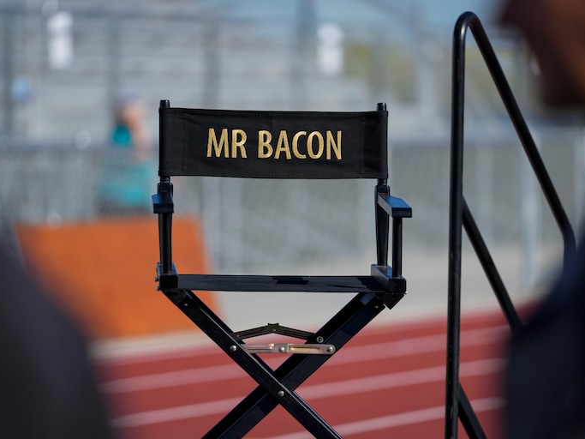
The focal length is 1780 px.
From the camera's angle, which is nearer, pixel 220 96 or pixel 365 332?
pixel 365 332

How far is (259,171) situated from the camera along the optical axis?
5.09 m

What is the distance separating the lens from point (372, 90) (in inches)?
1196

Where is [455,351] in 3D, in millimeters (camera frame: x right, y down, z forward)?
(361, 293, 3955)

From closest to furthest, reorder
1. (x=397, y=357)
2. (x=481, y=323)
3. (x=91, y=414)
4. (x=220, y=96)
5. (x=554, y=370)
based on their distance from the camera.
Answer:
(x=91, y=414) → (x=554, y=370) → (x=397, y=357) → (x=481, y=323) → (x=220, y=96)

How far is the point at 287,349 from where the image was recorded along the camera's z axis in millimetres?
4602

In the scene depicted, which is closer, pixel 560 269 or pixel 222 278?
pixel 560 269

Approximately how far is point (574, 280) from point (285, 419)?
8.80m

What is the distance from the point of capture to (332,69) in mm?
31890

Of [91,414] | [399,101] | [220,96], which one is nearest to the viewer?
[91,414]

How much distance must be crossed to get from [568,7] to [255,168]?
2.90 m

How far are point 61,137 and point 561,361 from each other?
22.1 meters

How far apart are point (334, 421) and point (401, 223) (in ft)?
22.5

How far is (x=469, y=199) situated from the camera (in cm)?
2145

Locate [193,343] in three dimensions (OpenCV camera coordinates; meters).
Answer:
(-0.86, 1.08, 15.52)

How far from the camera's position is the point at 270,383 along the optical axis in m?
4.59

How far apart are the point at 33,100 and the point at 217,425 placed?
1799 cm

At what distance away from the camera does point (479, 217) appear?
21.3 meters

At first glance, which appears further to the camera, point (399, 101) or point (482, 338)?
point (399, 101)

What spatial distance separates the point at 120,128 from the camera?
17.1 m

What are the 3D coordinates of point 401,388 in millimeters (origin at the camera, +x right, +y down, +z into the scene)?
(793, 1233, 12999)

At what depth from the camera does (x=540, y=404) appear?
2.28 meters

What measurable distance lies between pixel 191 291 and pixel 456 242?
0.96 metres
